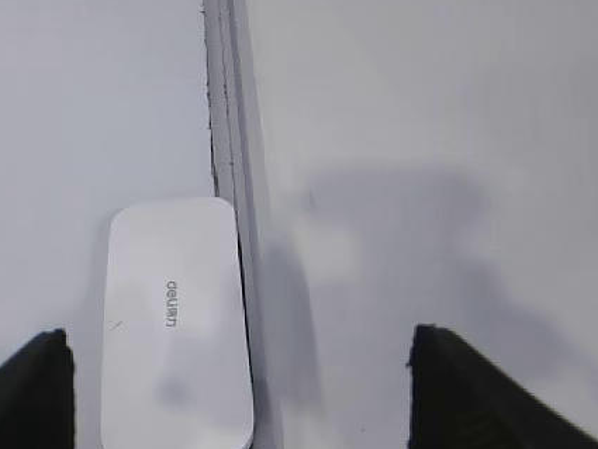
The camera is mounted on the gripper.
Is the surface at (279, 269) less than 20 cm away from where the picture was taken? no
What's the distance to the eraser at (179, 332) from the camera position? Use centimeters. approx. 28.7 cm
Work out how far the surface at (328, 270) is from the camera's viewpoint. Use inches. approx. 14.0 in
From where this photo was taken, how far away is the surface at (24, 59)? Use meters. approx. 0.441 m
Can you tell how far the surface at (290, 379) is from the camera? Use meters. approx. 0.322 m
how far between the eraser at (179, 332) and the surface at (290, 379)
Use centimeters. approx. 6.4 cm
